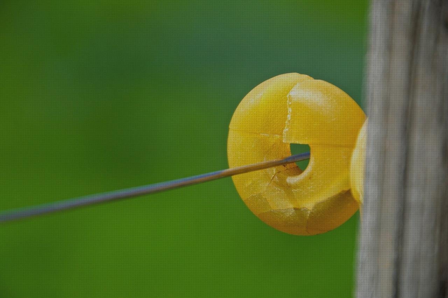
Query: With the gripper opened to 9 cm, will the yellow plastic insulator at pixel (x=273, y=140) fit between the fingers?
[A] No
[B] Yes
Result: [B]
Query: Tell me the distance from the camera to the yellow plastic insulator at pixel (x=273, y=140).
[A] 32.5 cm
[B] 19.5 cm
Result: [B]
